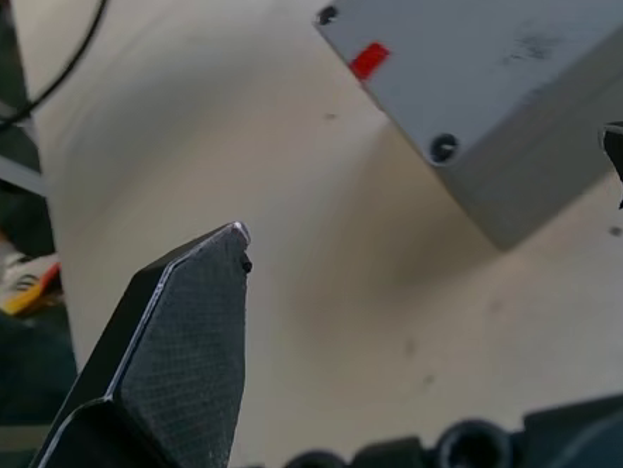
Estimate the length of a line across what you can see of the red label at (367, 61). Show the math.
True size ≈ 1.1 cm
Edge pixels: (355, 74), (382, 47)
Size in the image = sqrt((382 - 355)^2 + (74 - 47)^2) = 38 px
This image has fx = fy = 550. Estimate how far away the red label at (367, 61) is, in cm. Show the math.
Depth = focal length * true size / size in the image = 550 * 1.1 / 38 = 15.9 cm
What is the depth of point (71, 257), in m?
0.277
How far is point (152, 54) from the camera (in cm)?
32.9
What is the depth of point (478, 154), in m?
0.135
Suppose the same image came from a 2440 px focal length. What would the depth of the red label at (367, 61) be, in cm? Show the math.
Depth = focal length * true size / size in the image = 2440 * 1.1 / 38 = 70.6 cm
